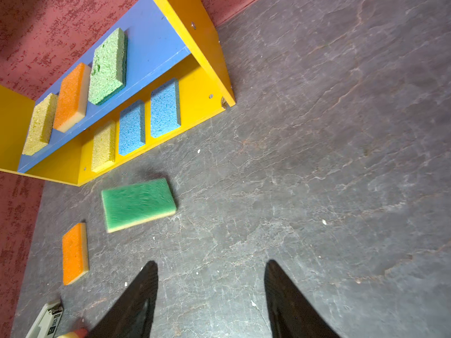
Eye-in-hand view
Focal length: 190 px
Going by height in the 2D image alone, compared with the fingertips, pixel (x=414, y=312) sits lower.
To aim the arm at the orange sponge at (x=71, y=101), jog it 24.8 centimetres to the left and 3.2 centimetres up.
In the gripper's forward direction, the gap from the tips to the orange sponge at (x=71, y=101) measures 28.8 centimetres.
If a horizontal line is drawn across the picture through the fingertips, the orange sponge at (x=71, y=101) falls above it.
